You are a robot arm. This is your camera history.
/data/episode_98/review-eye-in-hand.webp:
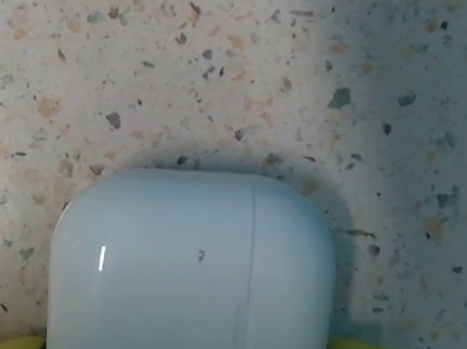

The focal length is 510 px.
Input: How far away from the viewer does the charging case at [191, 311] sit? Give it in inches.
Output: 2.9
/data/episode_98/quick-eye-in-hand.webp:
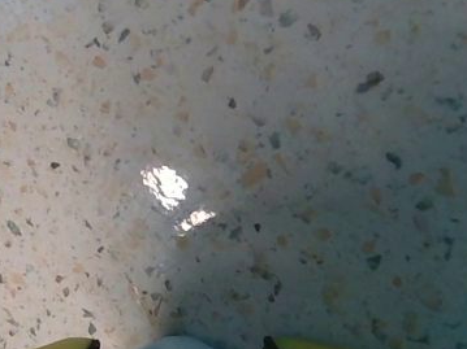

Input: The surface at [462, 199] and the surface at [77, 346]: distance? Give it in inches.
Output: 2.5
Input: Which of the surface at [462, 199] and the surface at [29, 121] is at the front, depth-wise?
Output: surface at [462, 199]
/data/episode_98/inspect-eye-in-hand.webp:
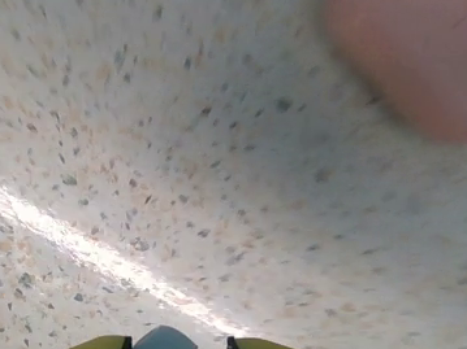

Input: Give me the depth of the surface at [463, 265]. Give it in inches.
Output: 6.3
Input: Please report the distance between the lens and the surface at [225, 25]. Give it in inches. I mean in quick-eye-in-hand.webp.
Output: 3.5
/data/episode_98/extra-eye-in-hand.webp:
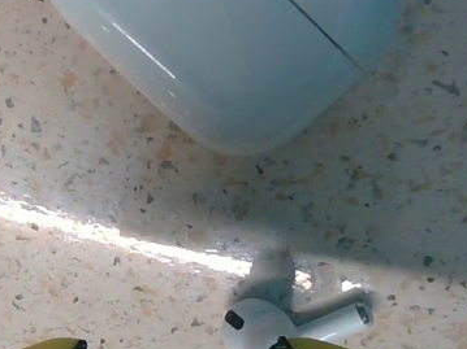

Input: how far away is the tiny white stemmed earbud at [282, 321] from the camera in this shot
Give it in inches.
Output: 4.7
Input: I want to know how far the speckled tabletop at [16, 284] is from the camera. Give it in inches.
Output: 5.0
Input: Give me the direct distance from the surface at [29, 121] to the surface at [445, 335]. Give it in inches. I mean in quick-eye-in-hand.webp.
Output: 3.5
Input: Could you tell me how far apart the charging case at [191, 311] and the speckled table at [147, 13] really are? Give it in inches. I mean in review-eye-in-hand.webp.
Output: 2.0
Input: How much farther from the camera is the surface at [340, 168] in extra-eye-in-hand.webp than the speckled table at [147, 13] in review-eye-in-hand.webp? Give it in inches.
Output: 1.0
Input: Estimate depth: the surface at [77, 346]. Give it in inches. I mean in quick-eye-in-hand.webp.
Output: 3.2
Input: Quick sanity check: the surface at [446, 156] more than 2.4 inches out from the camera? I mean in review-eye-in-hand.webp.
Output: Yep
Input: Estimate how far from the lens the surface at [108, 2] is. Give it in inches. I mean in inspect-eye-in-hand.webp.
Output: 5.8
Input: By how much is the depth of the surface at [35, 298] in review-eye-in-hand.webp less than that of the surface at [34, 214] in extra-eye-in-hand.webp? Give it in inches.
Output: 1.2
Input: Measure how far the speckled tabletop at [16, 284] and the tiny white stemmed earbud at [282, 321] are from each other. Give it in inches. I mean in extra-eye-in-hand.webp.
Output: 2.7
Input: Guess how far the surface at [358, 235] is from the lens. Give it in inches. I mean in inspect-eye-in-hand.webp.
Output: 6.3
